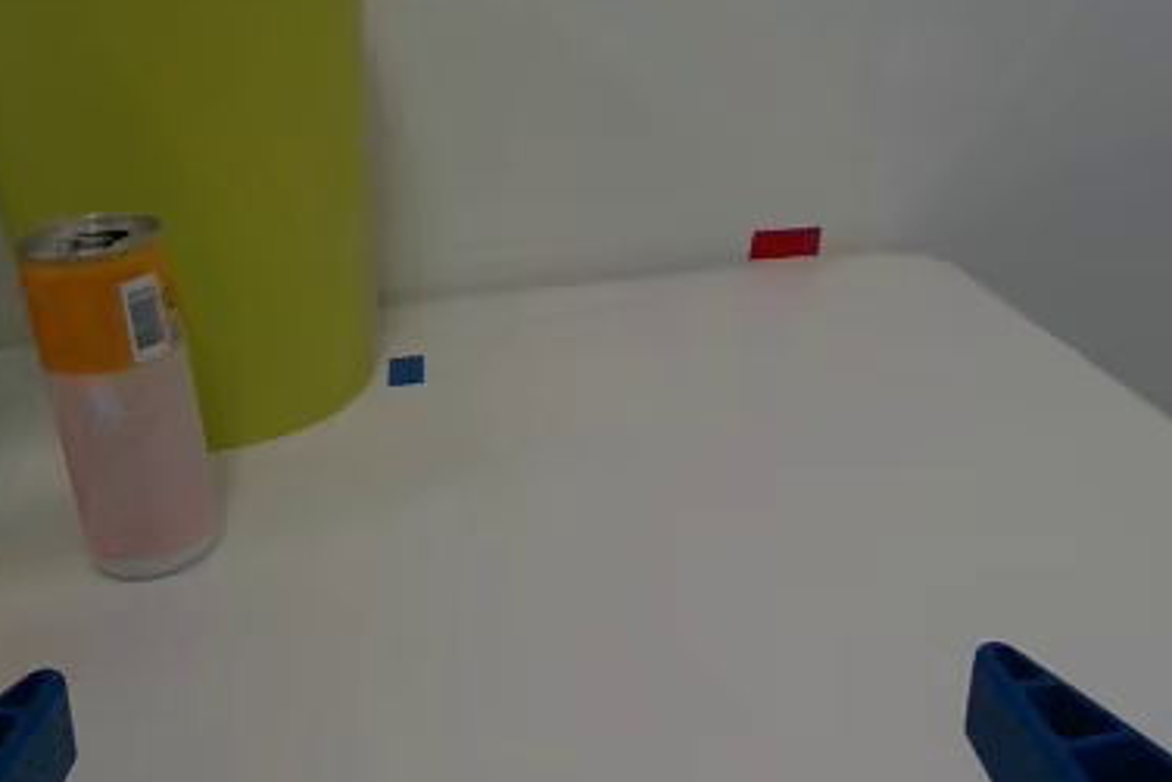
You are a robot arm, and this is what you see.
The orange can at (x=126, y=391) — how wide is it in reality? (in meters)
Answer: 0.050 meters
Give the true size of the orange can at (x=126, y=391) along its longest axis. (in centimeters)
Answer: 13.9 centimeters
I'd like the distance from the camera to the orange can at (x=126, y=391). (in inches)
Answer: 17.4 inches
